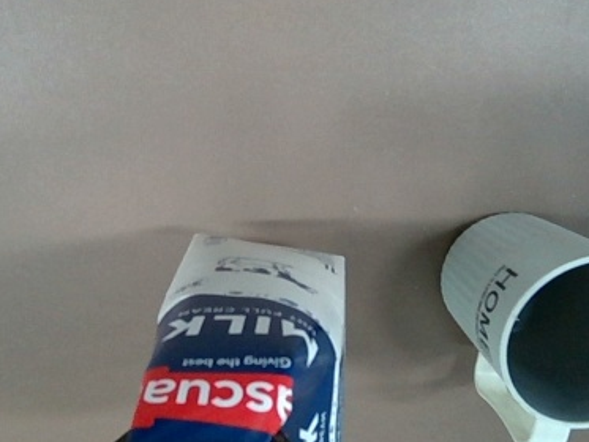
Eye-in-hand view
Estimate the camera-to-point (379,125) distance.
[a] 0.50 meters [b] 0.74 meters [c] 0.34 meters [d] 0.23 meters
c
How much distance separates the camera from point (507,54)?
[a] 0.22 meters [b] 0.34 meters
b
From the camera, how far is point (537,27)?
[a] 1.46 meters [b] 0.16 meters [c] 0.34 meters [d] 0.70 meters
c
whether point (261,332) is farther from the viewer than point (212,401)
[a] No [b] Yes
b
